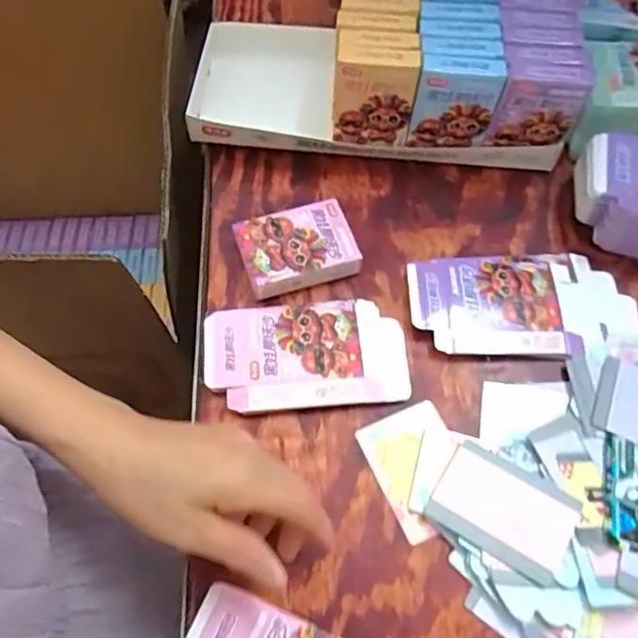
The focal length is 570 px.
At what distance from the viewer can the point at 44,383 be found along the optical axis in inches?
13.26

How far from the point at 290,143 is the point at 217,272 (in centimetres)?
14.3

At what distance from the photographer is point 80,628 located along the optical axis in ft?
1.053

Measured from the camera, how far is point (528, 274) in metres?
0.469

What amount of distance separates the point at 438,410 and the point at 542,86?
266mm

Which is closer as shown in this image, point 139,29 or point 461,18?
point 461,18

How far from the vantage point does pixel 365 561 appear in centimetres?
36.5

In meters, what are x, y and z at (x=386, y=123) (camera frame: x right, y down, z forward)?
(0.058, -0.167, 0.504)

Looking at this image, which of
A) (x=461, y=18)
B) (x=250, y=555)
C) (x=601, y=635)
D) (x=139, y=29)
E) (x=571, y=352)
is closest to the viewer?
(x=250, y=555)

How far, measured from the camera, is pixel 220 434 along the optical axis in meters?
0.329

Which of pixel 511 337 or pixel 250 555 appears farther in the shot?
pixel 511 337

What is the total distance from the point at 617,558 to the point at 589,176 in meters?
0.293

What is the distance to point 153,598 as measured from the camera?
1.256ft

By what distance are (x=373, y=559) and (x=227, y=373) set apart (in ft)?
0.557

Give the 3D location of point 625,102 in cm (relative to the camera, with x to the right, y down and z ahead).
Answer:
(26.6, -18.6, 50.8)

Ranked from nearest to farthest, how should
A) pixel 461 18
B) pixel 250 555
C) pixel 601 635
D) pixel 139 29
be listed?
1. pixel 250 555
2. pixel 601 635
3. pixel 461 18
4. pixel 139 29

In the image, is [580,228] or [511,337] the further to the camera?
[580,228]

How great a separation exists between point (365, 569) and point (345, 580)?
0.015 m

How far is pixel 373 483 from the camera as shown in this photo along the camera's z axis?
392 millimetres

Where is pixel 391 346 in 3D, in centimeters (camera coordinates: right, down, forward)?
(5.7, 2.2, 44.3)

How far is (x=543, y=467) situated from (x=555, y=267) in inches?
6.86

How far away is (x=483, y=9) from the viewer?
0.496 metres

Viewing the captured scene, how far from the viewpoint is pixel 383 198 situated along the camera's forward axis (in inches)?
20.54
